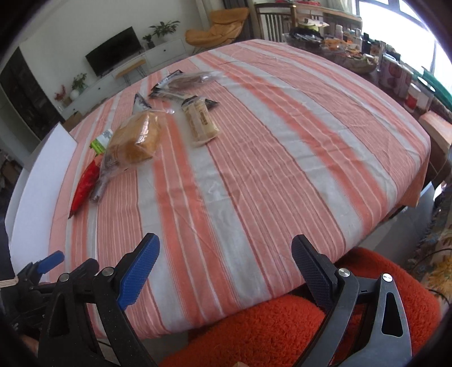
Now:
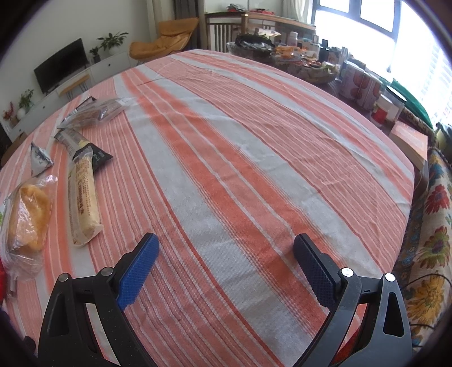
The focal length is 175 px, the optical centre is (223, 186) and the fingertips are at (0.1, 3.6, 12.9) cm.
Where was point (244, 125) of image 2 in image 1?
[303, 92]
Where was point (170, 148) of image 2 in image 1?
[260, 100]
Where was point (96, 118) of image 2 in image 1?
[196, 82]
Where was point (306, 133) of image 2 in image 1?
[341, 99]
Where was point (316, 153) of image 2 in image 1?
[348, 110]
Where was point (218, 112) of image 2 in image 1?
[286, 84]
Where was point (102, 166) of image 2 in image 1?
[211, 107]
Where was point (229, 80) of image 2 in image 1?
[290, 65]
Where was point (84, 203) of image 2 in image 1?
[207, 119]
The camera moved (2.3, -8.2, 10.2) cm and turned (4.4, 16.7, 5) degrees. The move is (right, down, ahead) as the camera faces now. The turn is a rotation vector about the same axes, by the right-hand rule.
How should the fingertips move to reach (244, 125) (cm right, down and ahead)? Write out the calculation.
In image 1: (303, 92)
Lens distortion: too large to triangulate
Depth ≈ 18.4 cm
Right of the camera ≈ 2.3 cm
Down from the camera ≈ -6.7 cm
Offset = (right, down, depth) − fingertips = (2.3, -6.7, 18.4) − (0.1, 3.6, 12.9) = (2.2, -10.3, 5.5) cm
Between the fingers? no
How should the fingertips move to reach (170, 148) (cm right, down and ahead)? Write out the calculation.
In image 1: (260, 100)
Lens distortion: too large to triangulate
Depth ≈ 16.6 cm
Right of the camera ≈ -5.3 cm
Down from the camera ≈ -3.8 cm
Offset = (right, down, depth) − fingertips = (-5.3, -3.8, 16.6) − (0.1, 3.6, 12.9) = (-5.4, -7.4, 3.7) cm
Between the fingers? no
